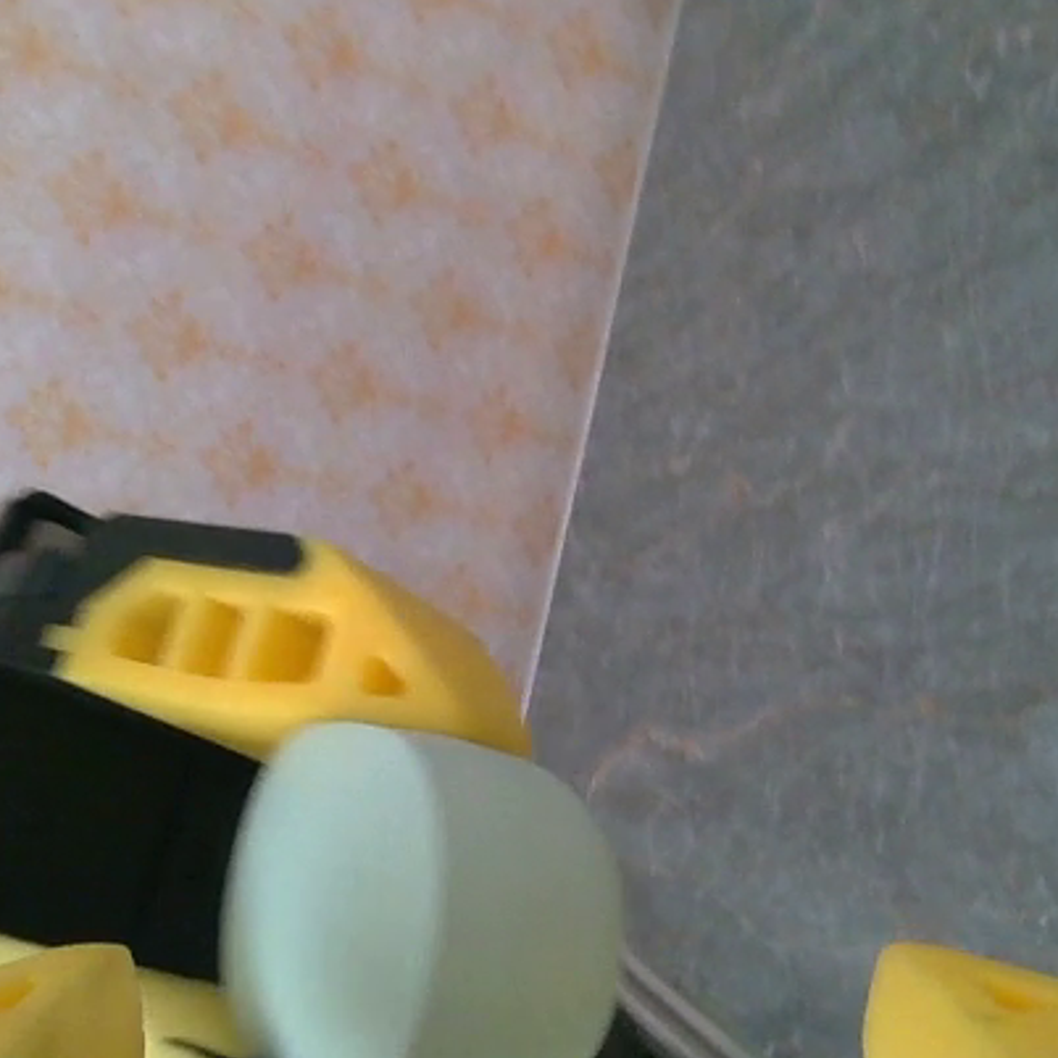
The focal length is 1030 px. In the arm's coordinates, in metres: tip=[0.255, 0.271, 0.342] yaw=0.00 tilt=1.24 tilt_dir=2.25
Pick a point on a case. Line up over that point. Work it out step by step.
Case: pixel (411, 930)
Spot straight below the gripper: (504, 991)
Offset right in the picture ≈ 0.002 m
Offset up in the picture ≈ 0.005 m
Picture right, in the arm's axes = (cos(yaw), sin(yaw)) = (cos(0.00), sin(0.00)) = (1.000, 0.000)
Picture up, in the arm's axes = (-sin(yaw), cos(yaw)) = (0.000, 1.000)
Move = offset right * picture right + offset up * picture up = 0.002 * (1.000, 0.000) + 0.005 * (0.000, 1.000) = (0.002, 0.005) m
New position = tip + move = (0.255, 0.271) + (0.002, 0.005) = (0.257, 0.276) m
Distance to move = sqrt(0.002^2 + 0.005^2) = 0.005 m
Lined up before moving (within 0.02 m)? 0.005 < 0.02, so yes
